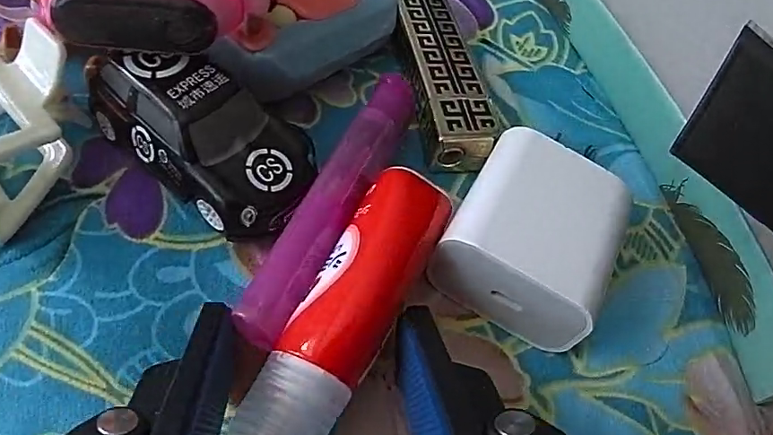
Operator: Checking: how far is the purple pen at (368, 146) from the white charger cube at (526, 252)?
A) 4.9 centimetres B) 2.4 centimetres C) 1.2 centimetres
Robot: A
Operator: Can you estimate how wide the black toy car actually is?
A) 3.2 centimetres B) 6.6 centimetres
Robot: A
Operator: The purple pen or the white charger cube at (526, 252): which one is nearer the camera?
A) the purple pen B) the white charger cube
Robot: B
Operator: Estimate how far from the lens the black toy car is.
A) 19.3 centimetres B) 13.0 centimetres
Robot: B
